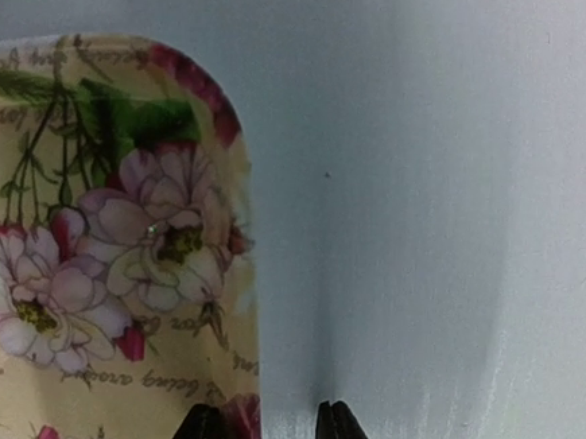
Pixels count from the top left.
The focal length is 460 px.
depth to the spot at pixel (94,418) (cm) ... 9.6
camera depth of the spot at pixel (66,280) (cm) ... 8.8
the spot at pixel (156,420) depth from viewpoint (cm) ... 9.6
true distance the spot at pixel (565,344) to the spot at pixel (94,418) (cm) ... 11.2
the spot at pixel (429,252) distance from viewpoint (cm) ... 9.0
